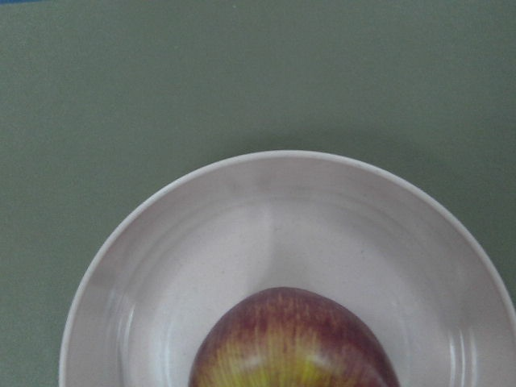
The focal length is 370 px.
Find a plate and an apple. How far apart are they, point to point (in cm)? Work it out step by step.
Plate: pixel (328, 225), depth ~ 18.0 cm
Apple: pixel (285, 336), depth ~ 11.8 cm
Offset in the image plane ~ 3.9 cm
Depth offset = 18.0 - 11.8 = 6.2 cm
Distance = sqrt(offset in the image plane**2 + depth offset**2) = sqrt(3.9**2 + 6.2**2) = 7.3 cm
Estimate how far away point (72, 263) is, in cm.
19.3
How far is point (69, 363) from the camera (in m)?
0.165
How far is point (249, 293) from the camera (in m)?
0.183
